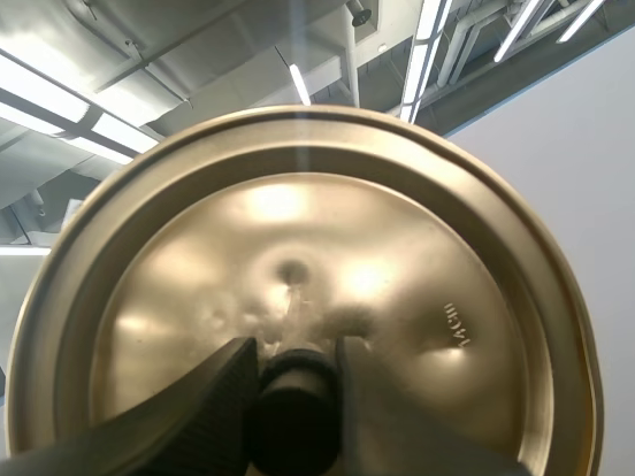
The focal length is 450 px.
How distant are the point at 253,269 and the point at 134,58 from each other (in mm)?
2563

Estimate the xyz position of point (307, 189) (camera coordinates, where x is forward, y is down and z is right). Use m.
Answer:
(0.142, -0.015, -0.003)

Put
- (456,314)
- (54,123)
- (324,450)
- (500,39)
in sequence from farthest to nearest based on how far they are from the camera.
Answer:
(500,39) → (54,123) → (456,314) → (324,450)

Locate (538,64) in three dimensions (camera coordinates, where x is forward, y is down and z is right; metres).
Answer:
(3.704, -1.481, 1.889)

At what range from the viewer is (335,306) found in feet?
0.45

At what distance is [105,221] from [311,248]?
62 millimetres

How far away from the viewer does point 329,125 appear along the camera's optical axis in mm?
139

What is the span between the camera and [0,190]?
282.0 cm

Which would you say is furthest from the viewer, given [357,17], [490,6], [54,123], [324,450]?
[490,6]

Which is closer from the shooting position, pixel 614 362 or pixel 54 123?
pixel 614 362

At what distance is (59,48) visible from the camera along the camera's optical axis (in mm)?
2162

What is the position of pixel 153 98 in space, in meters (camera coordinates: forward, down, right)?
(2.639, -0.806, -0.941)

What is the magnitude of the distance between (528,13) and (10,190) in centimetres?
347.3

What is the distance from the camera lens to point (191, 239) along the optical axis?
14.4 cm

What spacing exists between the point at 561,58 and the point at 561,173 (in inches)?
155.30

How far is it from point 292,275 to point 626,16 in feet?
14.66

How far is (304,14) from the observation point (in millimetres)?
2454

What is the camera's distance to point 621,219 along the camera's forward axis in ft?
1.41

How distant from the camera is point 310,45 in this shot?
283.2 centimetres

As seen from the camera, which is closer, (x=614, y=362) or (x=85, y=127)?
(x=614, y=362)

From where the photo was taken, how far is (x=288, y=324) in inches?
5.42

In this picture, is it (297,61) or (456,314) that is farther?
(297,61)

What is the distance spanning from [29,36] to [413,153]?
8.144 feet
